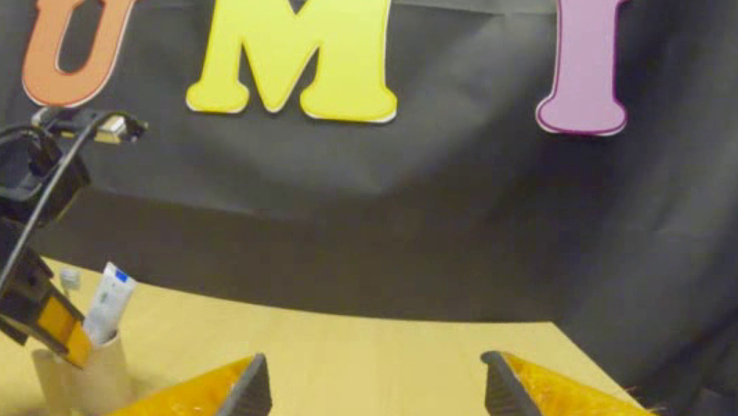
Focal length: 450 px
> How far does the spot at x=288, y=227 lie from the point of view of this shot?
686 mm
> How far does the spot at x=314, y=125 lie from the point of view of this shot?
666 mm
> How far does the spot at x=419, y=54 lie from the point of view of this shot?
625 mm
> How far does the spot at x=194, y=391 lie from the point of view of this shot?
118 mm
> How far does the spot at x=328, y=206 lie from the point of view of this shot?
671 mm
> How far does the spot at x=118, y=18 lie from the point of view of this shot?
691 mm
